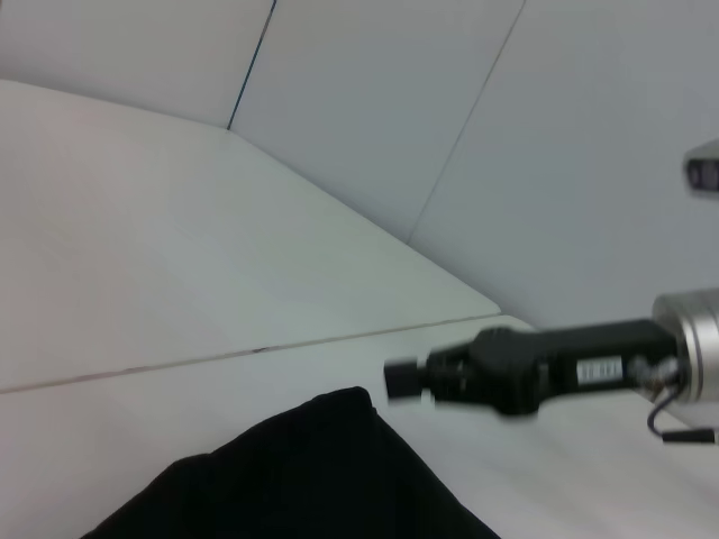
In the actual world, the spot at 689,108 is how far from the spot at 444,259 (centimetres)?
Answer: 35.8 centimetres
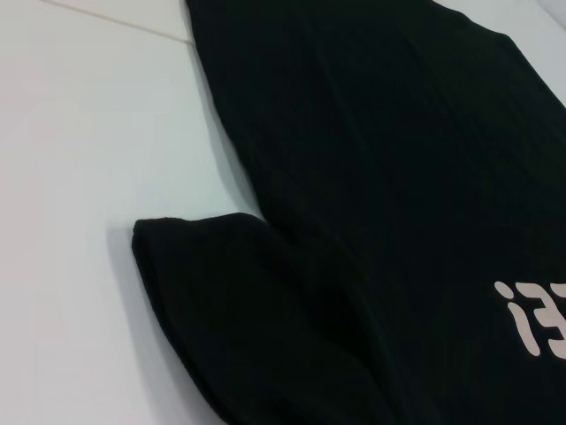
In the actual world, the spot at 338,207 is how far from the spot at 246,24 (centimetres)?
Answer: 17.6 centimetres
